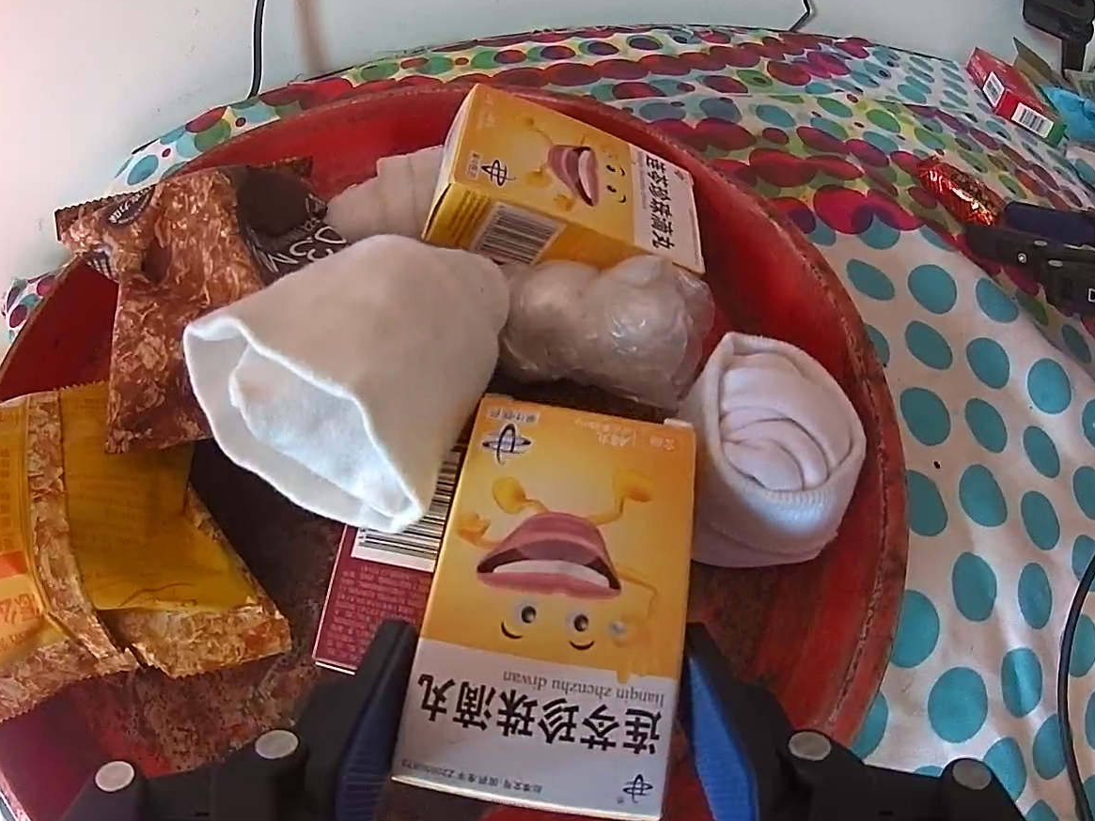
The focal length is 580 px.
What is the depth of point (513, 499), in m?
0.12
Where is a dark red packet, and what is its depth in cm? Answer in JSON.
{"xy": [365, 600], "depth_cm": 13.0}
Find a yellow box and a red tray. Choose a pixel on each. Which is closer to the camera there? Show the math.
Yellow box: at (553, 600), depth ≈ 10.7 cm
Red tray: at (853, 581), depth ≈ 12.8 cm
Comparison: 10.7 < 12.8
Answer: yellow box
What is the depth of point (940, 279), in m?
0.20
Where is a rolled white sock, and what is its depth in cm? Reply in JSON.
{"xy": [778, 450], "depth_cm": 12.2}
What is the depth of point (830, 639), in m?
0.13
